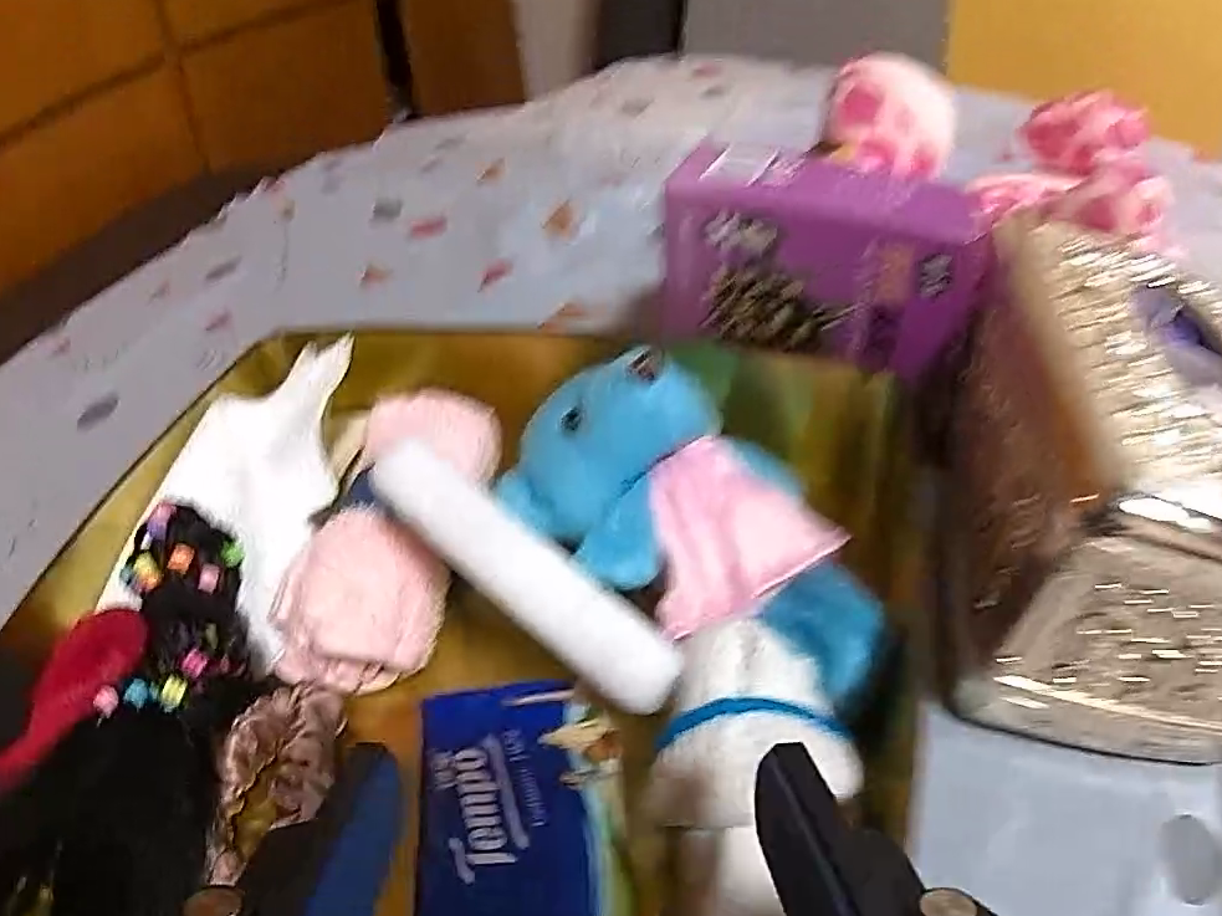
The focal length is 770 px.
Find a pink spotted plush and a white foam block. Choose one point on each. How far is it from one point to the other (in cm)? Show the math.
Pink spotted plush: pixel (888, 118), depth: about 30.0 cm
White foam block: pixel (611, 646), depth: about 18.1 cm
Gap across the image: about 26.9 cm
Depth gap = 30.0 - 18.1 = 11.9 cm
Distance = sqrt(gap across the image^2 + depth gap^2) = sqrt(26.9^2 + 11.9^2) = 29.4 cm
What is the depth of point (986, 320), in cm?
22.8
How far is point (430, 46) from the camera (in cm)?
109.5
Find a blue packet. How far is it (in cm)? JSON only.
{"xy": [521, 865], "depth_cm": 17.0}
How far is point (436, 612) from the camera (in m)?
0.235
